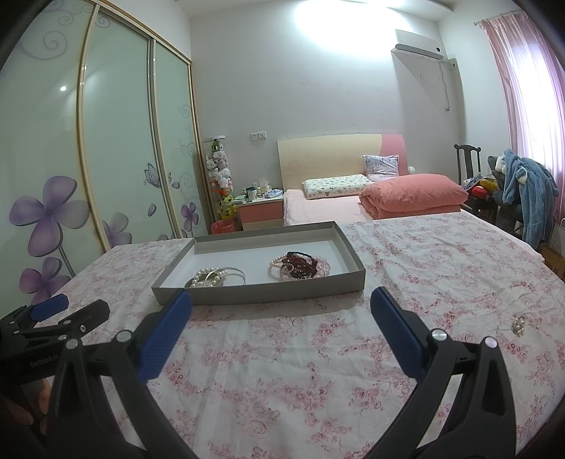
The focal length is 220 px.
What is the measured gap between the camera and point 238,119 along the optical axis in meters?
2.17

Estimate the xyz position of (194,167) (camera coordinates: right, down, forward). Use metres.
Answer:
(-0.937, -0.675, 2.126)

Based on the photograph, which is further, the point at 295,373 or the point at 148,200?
the point at 148,200

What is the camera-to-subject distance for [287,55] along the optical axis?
1.89 metres

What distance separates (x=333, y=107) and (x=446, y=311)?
7.976ft

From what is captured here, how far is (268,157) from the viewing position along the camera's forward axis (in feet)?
7.60

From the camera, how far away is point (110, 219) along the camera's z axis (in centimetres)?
95.5

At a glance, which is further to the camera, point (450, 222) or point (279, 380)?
point (450, 222)

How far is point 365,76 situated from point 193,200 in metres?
2.42

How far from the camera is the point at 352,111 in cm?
210.4

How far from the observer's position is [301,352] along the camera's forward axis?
8.17 inches

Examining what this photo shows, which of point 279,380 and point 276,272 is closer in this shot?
point 279,380

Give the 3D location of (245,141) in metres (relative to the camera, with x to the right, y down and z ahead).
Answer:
(-0.405, -0.991, 2.262)

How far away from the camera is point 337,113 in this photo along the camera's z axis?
212.4 cm

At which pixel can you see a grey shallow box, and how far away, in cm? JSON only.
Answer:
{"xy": [261, 296], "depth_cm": 29.0}

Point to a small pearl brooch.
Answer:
[518,325]

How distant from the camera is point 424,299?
241mm

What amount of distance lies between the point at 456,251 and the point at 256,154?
7.429 ft

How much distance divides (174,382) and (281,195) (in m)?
2.13
